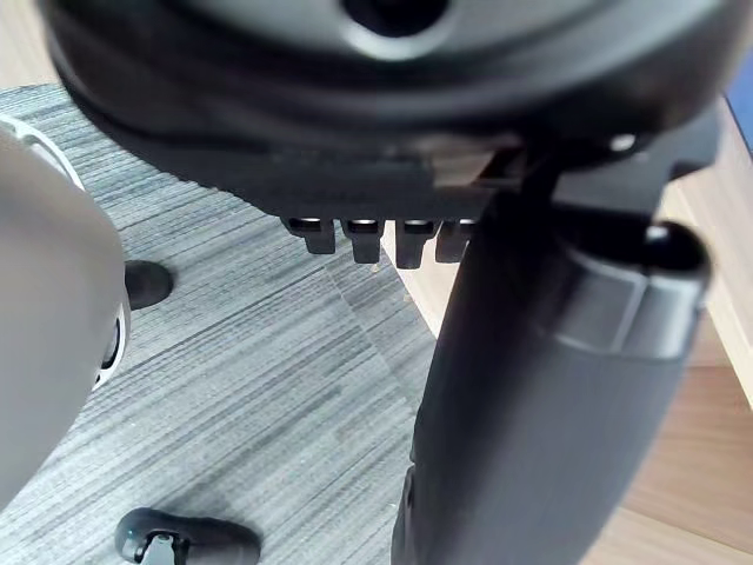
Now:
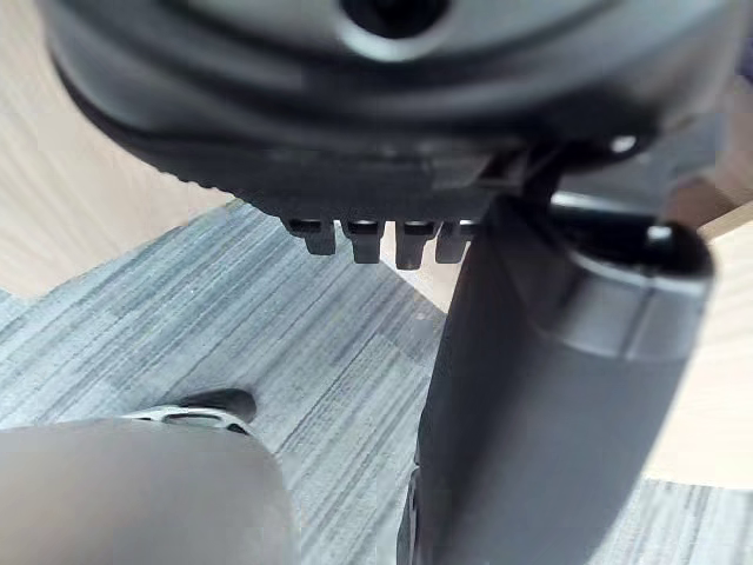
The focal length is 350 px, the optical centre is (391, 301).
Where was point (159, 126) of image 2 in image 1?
on the gripper
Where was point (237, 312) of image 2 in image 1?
[186, 192]
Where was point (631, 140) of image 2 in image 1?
on the gripper
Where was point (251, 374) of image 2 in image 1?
[180, 259]
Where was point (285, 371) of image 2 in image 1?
[217, 269]
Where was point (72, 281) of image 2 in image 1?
[23, 96]
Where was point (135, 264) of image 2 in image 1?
hidden
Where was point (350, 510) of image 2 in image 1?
[236, 421]
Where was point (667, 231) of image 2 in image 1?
on the gripper
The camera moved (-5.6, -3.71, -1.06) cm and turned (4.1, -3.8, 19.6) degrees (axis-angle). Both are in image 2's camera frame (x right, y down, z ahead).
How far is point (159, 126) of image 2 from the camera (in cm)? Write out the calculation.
Same point in image 1: it moves with the camera, so can't triangulate
Depth ~ 4.7 cm
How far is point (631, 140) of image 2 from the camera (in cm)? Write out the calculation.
Same point in image 1: it moves with the camera, so can't triangulate
Depth ~ 4.4 cm
